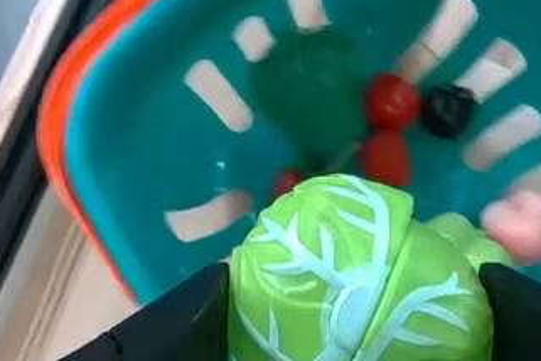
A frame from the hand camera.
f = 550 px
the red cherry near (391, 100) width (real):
24 mm
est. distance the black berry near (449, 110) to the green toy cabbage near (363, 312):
170 mm
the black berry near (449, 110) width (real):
22 mm
